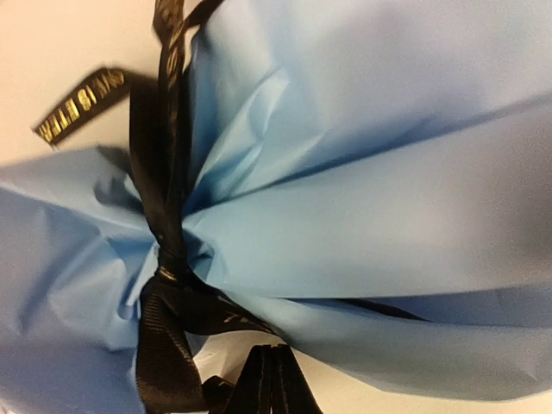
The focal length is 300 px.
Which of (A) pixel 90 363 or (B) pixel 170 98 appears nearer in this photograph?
(B) pixel 170 98

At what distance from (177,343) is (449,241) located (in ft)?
0.27

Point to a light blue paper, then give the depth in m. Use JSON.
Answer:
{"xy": [371, 215], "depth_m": 0.071}

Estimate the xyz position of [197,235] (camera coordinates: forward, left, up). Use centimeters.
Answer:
(8.9, 2.2, -0.9)

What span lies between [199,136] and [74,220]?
7.0cm

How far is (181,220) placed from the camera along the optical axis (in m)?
0.09

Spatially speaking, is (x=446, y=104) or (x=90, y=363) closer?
(x=446, y=104)

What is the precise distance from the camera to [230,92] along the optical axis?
0.09 m

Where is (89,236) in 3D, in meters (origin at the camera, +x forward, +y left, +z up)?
(0.113, 0.079, -0.013)

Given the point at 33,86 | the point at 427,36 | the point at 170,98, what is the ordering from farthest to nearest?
the point at 33,86
the point at 170,98
the point at 427,36

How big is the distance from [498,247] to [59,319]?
0.17 metres

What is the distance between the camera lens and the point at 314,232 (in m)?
0.08

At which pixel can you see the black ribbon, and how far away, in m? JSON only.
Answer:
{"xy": [162, 197], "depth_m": 0.085}

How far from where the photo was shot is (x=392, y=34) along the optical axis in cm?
7.0

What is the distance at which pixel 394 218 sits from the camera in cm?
6.9

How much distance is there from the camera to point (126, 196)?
0.311 ft

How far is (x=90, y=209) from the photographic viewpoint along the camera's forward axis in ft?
0.29

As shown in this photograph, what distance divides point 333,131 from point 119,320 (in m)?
0.12

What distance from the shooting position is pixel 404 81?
71 millimetres
